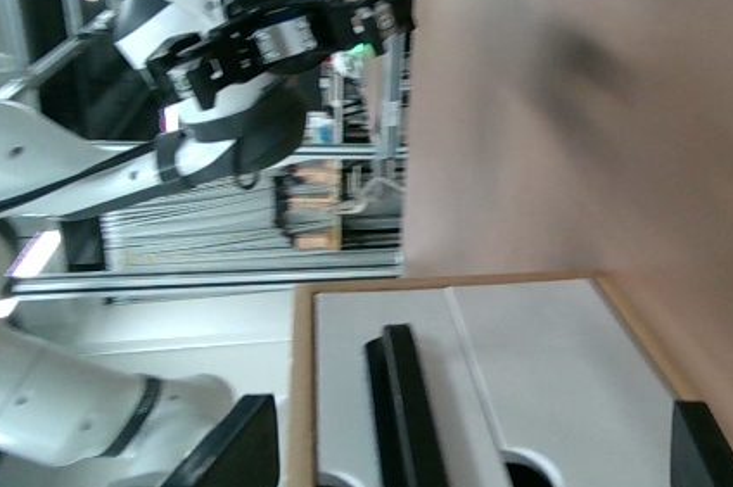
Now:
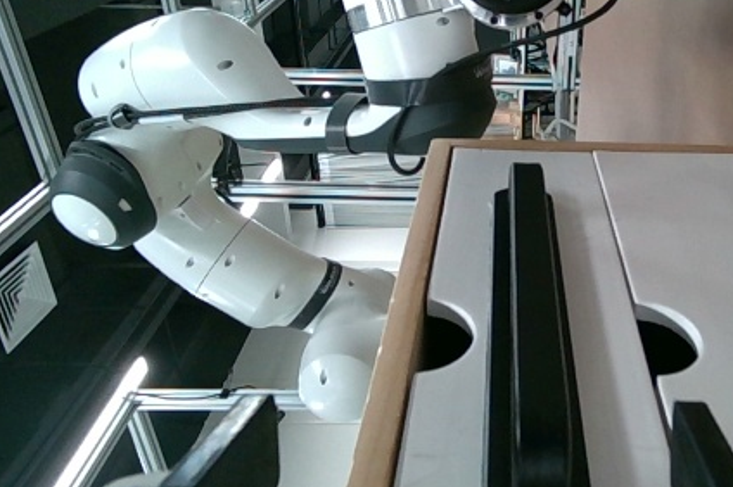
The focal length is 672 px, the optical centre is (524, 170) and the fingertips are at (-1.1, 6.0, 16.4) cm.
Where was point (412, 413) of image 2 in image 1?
out of view
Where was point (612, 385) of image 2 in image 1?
out of view
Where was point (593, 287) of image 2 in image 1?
[465, 436]
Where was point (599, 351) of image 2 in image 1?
out of view
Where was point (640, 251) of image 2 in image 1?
[500, 392]
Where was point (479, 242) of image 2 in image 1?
[357, 401]
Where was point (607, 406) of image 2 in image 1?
out of view
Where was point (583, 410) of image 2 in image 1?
out of view
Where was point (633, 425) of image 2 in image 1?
out of view
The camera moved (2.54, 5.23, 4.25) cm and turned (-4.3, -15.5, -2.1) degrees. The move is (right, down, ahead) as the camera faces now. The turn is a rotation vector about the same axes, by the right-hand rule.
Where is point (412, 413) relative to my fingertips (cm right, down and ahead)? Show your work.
Same point in image 1: out of view, so can't triangulate
Estimated depth ≈ 20.6 cm
Right of the camera = (x - centre x) × depth / focal length = (412 - 524) × 20.6 / 672 = -3.4 cm
Down from the camera = (y - centre y) × depth / focal length = (413 - 170) × 20.6 / 672 = 7.4 cm
From the fingertips = (right, down, depth) - fingertips = (-3.4, 7.4, 20.6) - (-1.1, 6.0, 16.4) = (-2.3, 1.4, 4.2) cm
If I closed now, would that point be between the fingertips? no
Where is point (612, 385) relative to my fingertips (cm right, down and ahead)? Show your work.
Same point in image 1: out of view, so can't triangulate
Estimated depth ≈ 22.0 cm
Right of the camera = (x - centre x) × depth / focal length = (612 - 524) × 22.0 / 672 = 2.9 cm
Down from the camera = (y - centre y) × depth / focal length = (385 - 170) × 22.0 / 672 = 7.0 cm
From the fingertips = (right, down, depth) - fingertips = (2.9, 7.0, 22.0) - (-1.1, 6.0, 16.4) = (4.0, 1.0, 5.6) cm
If I closed now, would that point be between the fingertips? no
